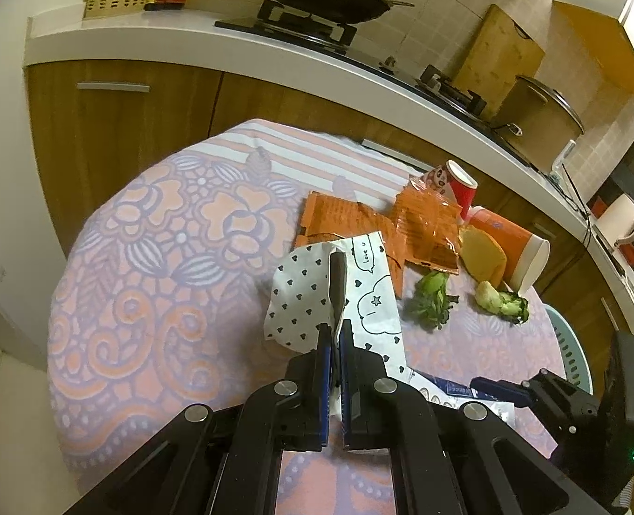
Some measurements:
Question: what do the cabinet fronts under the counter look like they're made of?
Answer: they look like they're made of wood or a wood-look laminate.

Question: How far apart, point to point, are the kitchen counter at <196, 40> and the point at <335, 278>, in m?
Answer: 0.360

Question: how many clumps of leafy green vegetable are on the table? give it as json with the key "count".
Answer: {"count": 2}

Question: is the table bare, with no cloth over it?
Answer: no, it has a cloth on it

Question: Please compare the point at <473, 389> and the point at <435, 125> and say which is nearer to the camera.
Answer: point at <473, 389>

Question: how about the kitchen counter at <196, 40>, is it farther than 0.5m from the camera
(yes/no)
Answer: no

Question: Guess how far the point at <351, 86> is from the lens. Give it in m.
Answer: 0.335

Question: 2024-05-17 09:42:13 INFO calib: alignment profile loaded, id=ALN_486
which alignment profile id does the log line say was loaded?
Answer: the log line says the profile id is ALN_486.

